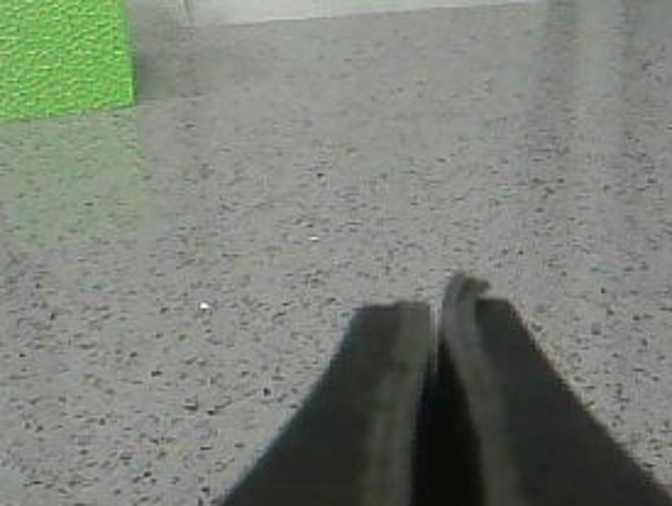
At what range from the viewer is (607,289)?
0.339 m

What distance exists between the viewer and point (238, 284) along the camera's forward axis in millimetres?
364

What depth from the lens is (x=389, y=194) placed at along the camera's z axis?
16.25 inches

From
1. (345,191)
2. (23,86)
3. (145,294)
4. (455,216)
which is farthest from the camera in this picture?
(23,86)

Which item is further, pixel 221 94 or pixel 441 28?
pixel 441 28

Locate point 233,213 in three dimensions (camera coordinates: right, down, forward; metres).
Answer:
(-0.035, -0.013, 0.410)

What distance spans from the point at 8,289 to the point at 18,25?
0.545 feet

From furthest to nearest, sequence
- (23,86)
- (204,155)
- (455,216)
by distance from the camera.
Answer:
(23,86), (204,155), (455,216)

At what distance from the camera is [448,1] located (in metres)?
0.639

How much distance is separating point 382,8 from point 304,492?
57.9 cm

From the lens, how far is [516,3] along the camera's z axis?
62.8 centimetres

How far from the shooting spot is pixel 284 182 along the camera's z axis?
432mm

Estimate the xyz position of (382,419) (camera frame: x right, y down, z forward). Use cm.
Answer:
(0.4, 1.3, 9.5)

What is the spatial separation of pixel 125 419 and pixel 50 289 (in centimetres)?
8.1

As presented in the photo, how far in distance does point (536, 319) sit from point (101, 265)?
0.460ft

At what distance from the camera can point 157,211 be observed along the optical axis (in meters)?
0.418

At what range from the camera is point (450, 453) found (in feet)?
0.341

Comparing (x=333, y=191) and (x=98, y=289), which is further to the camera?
(x=333, y=191)

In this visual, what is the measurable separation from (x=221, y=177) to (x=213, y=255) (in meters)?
0.065

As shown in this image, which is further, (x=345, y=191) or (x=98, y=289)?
(x=345, y=191)

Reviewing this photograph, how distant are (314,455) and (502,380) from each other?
0.065 feet

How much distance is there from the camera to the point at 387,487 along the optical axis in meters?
0.085

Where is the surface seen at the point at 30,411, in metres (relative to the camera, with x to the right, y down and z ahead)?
(-0.075, 0.038, 0.313)
